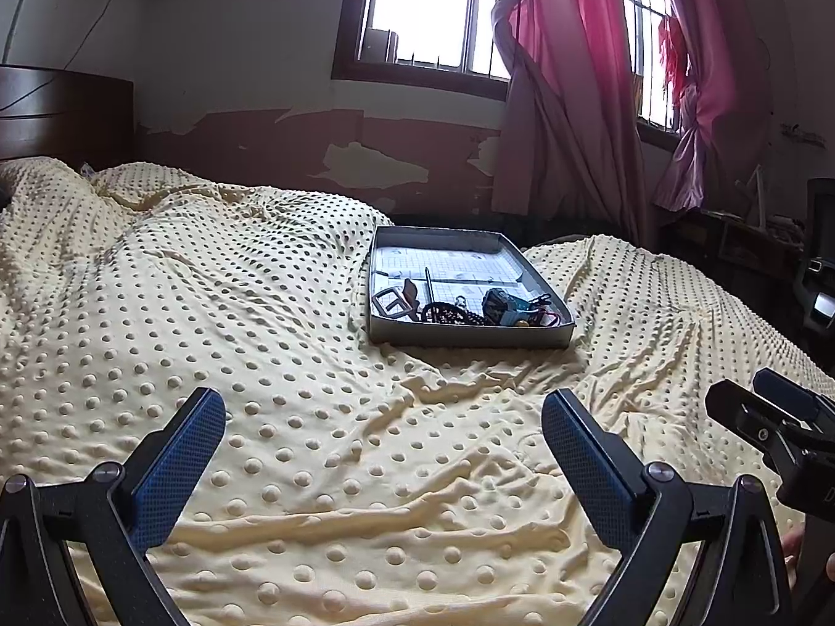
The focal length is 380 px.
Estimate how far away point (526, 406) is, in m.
0.303
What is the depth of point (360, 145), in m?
1.317
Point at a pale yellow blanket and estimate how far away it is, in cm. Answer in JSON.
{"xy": [381, 498], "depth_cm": 19.8}
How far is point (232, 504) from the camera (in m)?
0.170
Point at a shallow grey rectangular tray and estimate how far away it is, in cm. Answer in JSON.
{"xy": [467, 261], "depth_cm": 65.4}
